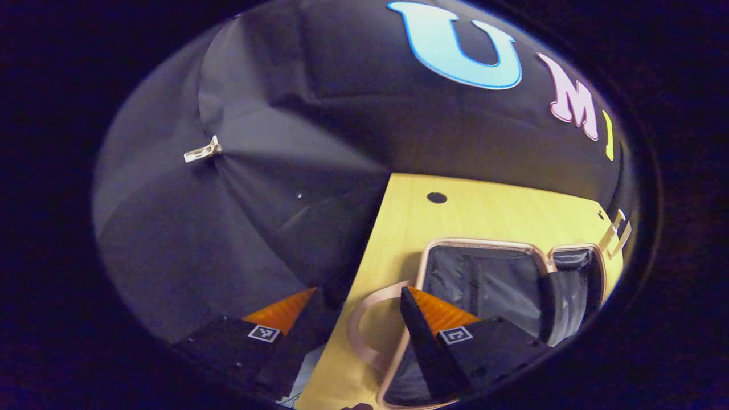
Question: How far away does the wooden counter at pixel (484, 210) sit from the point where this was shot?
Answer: ~40.1 cm

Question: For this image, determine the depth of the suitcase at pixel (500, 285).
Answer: ~19.5 cm

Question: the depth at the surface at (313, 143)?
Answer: ~43.3 cm

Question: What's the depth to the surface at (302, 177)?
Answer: ~46.3 cm

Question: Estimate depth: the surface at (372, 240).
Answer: ~35.7 cm

